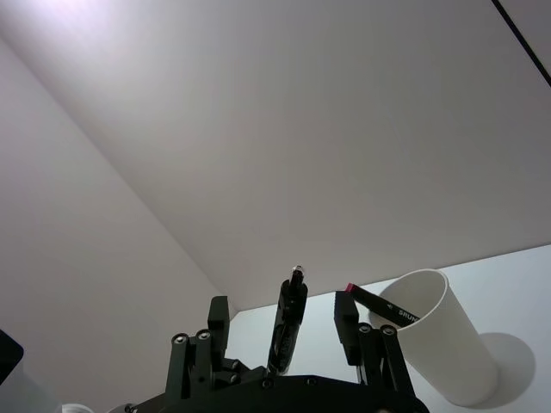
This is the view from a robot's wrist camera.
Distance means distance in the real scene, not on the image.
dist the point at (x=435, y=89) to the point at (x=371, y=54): 9.2 centimeters
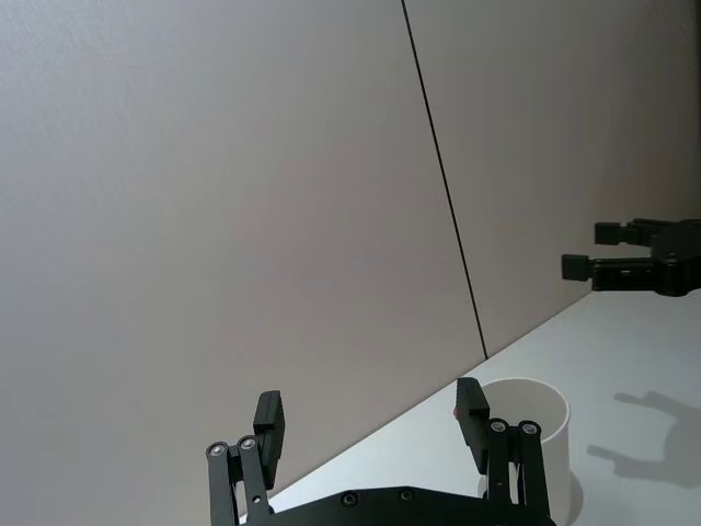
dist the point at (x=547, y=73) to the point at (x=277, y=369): 55.1 centimeters
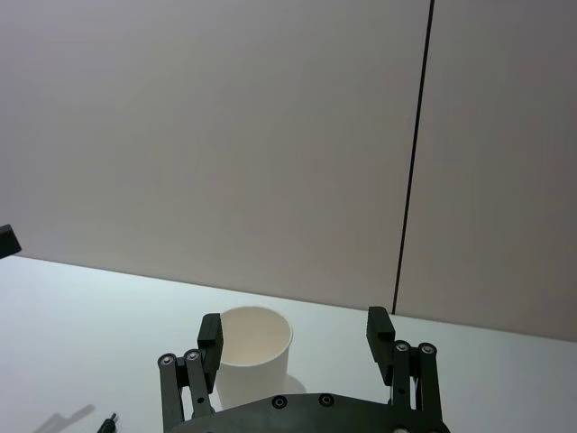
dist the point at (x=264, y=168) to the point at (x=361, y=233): 18.1 centimeters
